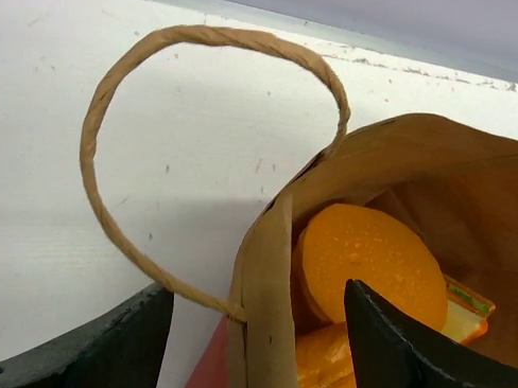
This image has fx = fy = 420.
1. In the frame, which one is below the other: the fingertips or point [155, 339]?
point [155, 339]
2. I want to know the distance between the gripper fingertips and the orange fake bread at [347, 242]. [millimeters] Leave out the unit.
128
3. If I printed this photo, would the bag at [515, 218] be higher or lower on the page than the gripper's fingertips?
higher
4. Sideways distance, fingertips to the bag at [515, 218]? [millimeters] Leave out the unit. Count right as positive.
166
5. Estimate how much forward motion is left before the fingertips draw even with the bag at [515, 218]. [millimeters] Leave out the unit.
104
